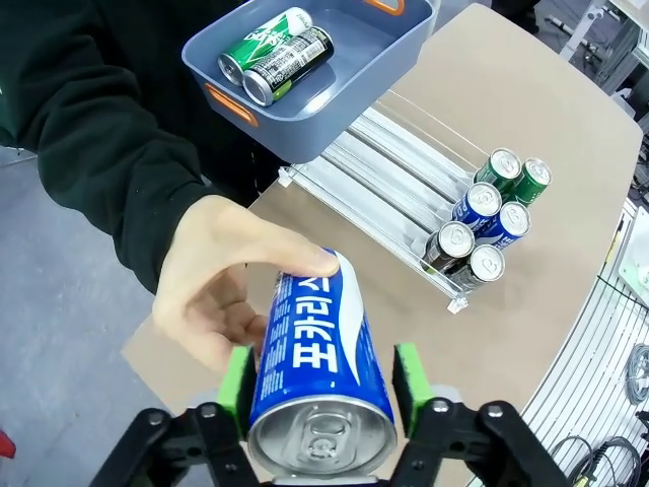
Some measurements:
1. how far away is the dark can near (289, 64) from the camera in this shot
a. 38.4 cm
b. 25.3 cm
a
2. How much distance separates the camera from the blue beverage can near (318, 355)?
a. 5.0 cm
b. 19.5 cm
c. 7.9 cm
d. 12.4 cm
d
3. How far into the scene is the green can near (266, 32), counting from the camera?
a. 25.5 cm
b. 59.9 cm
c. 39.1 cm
c
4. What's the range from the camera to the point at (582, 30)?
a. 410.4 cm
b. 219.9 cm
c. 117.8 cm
c
